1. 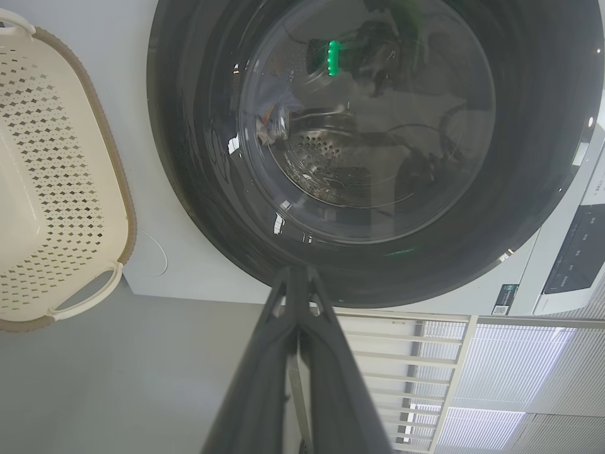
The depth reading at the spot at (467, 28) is 280 millimeters.
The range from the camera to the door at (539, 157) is 292 millimeters.
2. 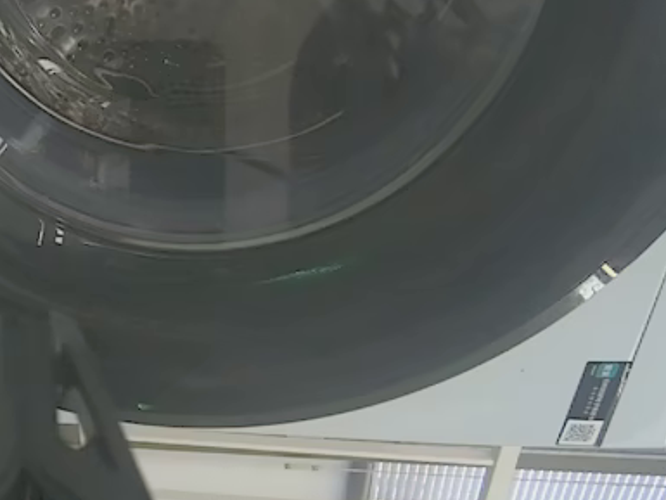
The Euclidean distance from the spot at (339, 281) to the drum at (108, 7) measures 166 millimeters.
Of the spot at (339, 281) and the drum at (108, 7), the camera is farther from the spot at (339, 281).
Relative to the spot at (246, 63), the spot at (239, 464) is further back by 228 millimeters.
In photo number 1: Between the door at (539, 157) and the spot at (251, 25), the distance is 318 millimeters.
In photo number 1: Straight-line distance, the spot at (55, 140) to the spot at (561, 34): 562 millimeters.
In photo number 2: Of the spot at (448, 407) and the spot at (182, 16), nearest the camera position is the spot at (182, 16).
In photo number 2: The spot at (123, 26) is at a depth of 365 millimeters.
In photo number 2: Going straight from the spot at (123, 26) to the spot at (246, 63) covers 57 millimeters.
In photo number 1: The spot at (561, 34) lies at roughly 237 millimeters from the camera.
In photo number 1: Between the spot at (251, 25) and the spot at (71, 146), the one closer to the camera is the spot at (251, 25).
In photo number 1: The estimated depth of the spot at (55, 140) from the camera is 395 millimeters.
